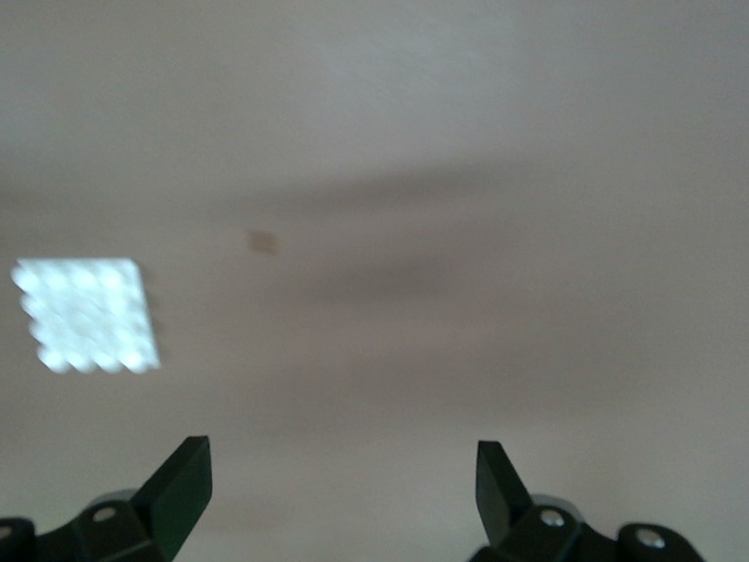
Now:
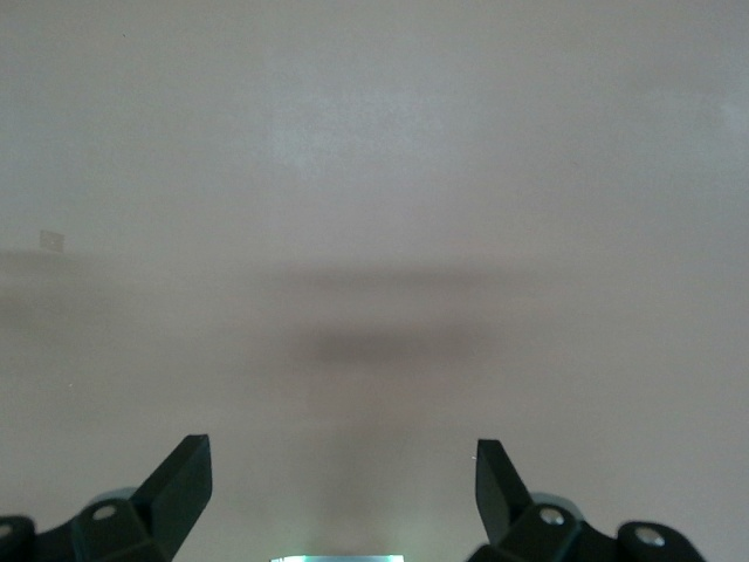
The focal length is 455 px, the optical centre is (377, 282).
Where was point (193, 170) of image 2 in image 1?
[426, 128]
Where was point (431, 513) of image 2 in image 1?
[706, 492]
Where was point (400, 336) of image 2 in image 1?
[684, 301]
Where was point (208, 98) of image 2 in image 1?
[443, 29]
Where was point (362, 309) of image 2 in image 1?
[638, 274]
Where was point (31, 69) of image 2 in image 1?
[218, 29]
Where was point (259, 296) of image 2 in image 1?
[510, 274]
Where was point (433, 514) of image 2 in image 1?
[709, 493]
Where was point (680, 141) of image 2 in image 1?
out of view
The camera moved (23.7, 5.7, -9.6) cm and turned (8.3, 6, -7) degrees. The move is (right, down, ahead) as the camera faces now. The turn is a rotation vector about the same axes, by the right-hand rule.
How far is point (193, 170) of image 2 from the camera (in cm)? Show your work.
In image 1: (426, 128)
Lens distortion: small
Corrected for the turn = (426, 128) rotated by (-8.3, -6, 7) degrees = (391, 203)
Shift in x = 391 - 193 = 198 px
Pixels from centre = 391 - 377 = 14 px
Depth = (focal length × move right - pixels from centre × move ahead) / shift = (455 × 23.7 - 14 × (-9.6)) / 198 = (10783.5 - (-134.4)) / 198 = 10917.9 / 198 = 55.1 cm
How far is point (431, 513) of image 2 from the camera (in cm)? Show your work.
In image 1: (706, 492)
Lens distortion: small
Corrected for the turn = (706, 492) rotated by (-8.3, -6, 7) degrees = (631, 598)
Shift in x = 631 - 431 = 200 px
Pixels from centre = 631 - 377 = 254 px
Depth = (focal length × move right - pixels from centre × move ahead) / shift = (455 × 23.7 - 254 × (-9.6)) / 200 = (10783.5 - (-2438.4)) / 200 = 13221.9 / 200 = 66.1 cm
